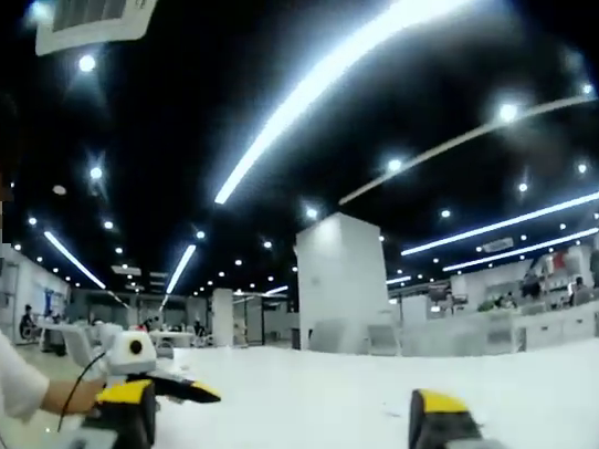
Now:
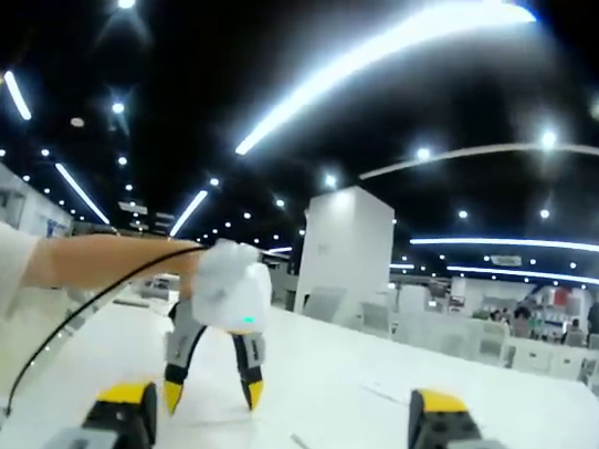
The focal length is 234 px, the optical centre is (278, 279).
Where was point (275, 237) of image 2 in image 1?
[270, 278]
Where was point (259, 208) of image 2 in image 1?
[248, 253]
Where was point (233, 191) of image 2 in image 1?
[221, 240]
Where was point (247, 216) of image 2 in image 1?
[238, 263]
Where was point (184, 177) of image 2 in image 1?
[171, 233]
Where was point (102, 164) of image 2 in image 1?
[89, 229]
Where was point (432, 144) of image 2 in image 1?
[401, 153]
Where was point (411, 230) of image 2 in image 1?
[400, 242]
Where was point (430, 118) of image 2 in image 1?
[393, 128]
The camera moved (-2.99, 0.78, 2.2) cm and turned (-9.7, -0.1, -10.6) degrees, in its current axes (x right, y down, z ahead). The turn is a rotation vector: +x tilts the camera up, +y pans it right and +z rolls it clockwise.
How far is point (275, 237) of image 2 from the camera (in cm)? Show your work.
In image 1: (270, 278)
Lens distortion: small
With the camera's turn undone = (270, 278) rotated by (9.7, 0.1, 10.6) degrees = (274, 237)
Shift in x = 274 - 275 = -1 px, too small to triangulate
Depth ≈ 494.2 cm
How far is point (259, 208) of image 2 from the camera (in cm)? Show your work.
In image 1: (248, 253)
Lens distortion: small
With the camera's turn undone = (248, 253) rotated by (9.7, 0.1, 10.6) degrees = (257, 207)
Shift in x = 257 - 259 = -2 px, too small to triangulate
Depth ≈ 452.8 cm
